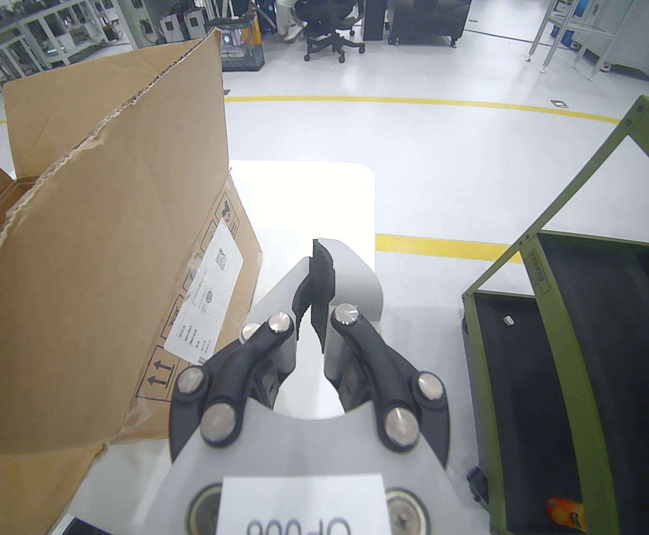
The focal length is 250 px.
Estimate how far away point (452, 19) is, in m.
2.317
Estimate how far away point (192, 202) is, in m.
0.171
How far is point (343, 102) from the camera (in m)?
1.907
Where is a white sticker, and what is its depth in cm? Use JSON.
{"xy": [192, 337], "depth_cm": 20.8}
